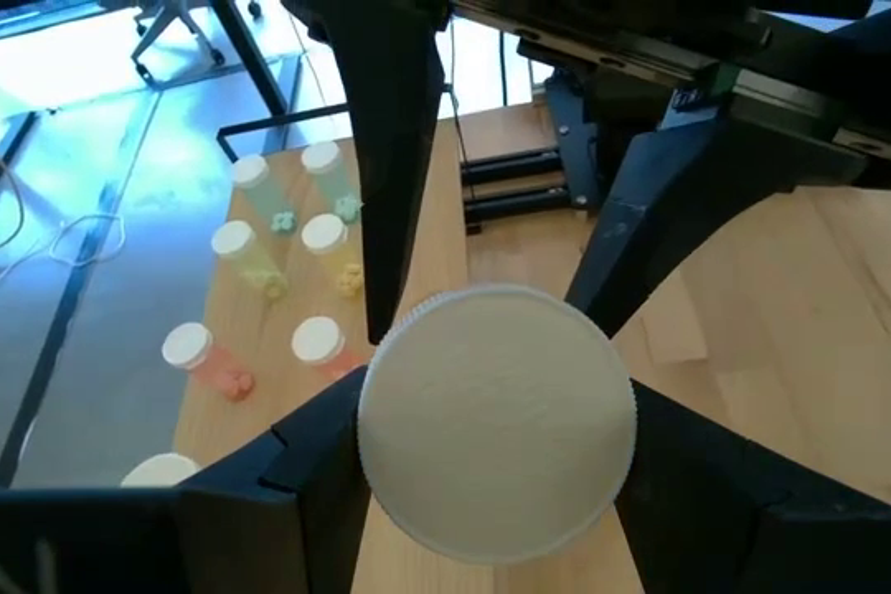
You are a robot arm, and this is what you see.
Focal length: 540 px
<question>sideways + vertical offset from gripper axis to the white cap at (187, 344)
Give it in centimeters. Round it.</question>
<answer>16 to the left; 7 down</answer>
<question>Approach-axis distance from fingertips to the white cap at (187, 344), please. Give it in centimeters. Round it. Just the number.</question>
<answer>18</answer>
